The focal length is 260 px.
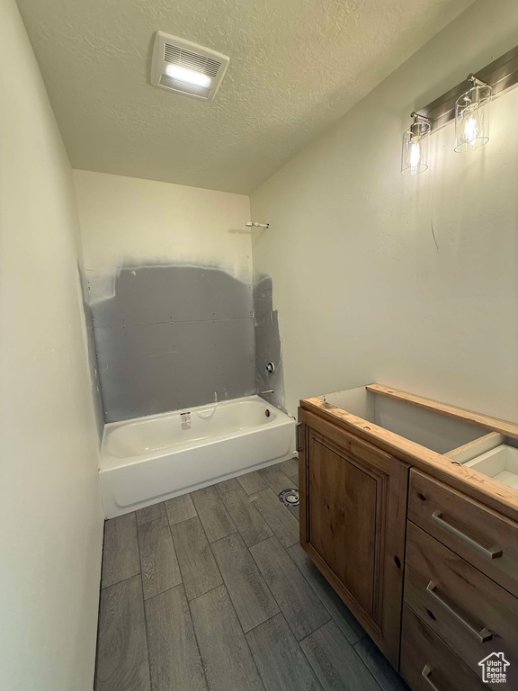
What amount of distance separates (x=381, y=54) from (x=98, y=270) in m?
2.37

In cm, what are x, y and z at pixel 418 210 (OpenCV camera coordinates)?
(78, -65, 127)

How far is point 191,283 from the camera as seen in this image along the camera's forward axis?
8.68ft

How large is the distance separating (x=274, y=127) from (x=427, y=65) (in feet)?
2.80

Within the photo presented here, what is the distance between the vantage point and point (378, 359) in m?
1.55

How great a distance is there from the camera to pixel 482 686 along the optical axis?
668mm

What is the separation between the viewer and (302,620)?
114 cm

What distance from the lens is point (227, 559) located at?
144cm

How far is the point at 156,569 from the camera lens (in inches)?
54.9

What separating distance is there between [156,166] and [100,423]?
2.17m

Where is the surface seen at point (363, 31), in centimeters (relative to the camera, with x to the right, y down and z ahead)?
(44, -133, 110)

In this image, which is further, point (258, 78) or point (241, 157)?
point (241, 157)

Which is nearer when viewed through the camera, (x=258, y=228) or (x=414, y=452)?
(x=414, y=452)

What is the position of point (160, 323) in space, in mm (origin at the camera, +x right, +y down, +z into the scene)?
(-969, -217, 2561)

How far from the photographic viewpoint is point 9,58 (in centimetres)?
80

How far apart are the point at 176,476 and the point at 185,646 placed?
0.95 m

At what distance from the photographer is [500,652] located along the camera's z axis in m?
0.61

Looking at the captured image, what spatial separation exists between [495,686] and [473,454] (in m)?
0.54

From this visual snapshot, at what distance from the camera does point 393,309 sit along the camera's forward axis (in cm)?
143

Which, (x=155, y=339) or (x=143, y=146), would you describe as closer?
(x=143, y=146)

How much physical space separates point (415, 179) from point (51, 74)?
1819 mm

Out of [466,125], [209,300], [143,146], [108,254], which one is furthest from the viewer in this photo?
[209,300]

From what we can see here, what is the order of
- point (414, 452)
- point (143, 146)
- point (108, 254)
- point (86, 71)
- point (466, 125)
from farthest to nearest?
point (108, 254), point (143, 146), point (86, 71), point (466, 125), point (414, 452)
